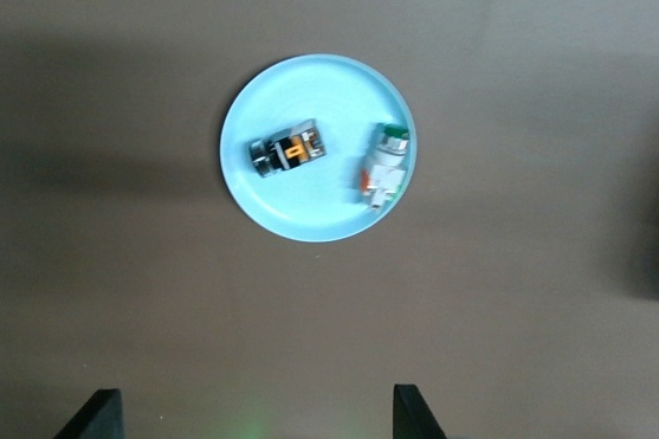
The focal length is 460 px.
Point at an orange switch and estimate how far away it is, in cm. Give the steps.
Position in the image: (291, 152)
Edge pixels: (252, 163), (319, 137)
Apparent size = sqrt((319 - 252)**2 + (163 - 137)**2) = 72 px
Real size ~ 6.7 cm
Distance = focal length * real size / apparent size = 460 * 6.7 / 72 = 42.8 cm
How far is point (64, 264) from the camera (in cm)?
51.7
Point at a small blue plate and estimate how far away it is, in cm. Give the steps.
Position in the image: (298, 212)
Edge pixels: (219, 148), (417, 148)
Apparent size = 417 - 219 = 198 px
Real size ~ 18.8 cm
Distance = focal length * real size / apparent size = 460 * 18.8 / 198 = 43.7 cm
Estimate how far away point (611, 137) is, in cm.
44.2
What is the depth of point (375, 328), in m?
0.547
